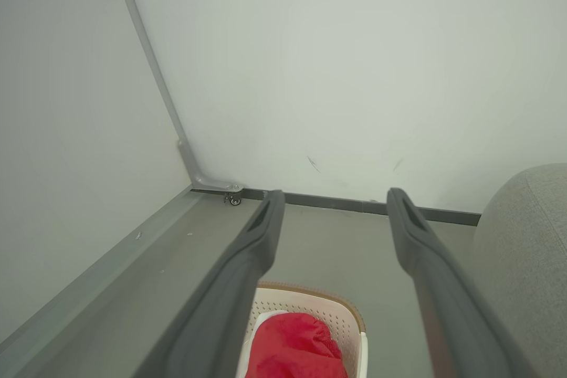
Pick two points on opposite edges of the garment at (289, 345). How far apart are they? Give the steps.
Real size ≈ 15.2 cm
Edges: (251, 345), (337, 345)
Size in the image = 337 - 251 = 86 px
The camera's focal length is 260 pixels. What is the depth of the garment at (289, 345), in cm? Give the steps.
Distance = focal length * real size / size in the image = 260 * 15.2 / 86 = 46.0 cm
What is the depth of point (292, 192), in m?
0.93
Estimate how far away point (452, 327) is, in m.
0.06
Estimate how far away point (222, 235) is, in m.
0.85
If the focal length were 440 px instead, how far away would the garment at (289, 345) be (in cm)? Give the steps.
Distance = focal length * real size / size in the image = 440 * 15.2 / 86 = 77.8 cm
